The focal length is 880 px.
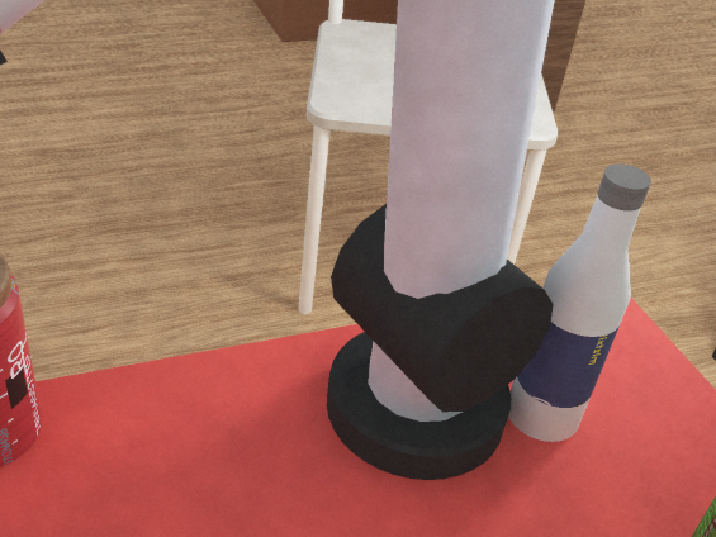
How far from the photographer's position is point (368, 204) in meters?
2.129

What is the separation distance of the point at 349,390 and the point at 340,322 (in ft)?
3.643

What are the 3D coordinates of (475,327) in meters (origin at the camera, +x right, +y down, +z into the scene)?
(0.076, 0.038, 0.575)

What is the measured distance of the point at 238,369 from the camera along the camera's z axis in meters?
0.731

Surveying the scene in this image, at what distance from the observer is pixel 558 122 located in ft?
8.375

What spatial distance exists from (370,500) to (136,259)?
1339 millimetres

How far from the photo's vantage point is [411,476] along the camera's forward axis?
0.656 meters

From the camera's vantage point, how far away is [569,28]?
2431 mm

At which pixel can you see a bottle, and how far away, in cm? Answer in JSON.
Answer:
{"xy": [582, 312], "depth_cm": 62.4}

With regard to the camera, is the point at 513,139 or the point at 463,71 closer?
the point at 463,71

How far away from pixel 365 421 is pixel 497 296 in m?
0.154

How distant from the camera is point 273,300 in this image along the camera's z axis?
5.962 feet

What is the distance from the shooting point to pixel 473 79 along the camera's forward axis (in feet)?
1.555

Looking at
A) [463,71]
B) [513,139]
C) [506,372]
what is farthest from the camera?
[506,372]

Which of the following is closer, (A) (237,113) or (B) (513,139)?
(B) (513,139)

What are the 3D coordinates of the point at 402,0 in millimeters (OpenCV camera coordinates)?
(24, -144, 476)

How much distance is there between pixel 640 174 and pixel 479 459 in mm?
239

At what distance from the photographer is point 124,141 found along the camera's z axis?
7.343 feet
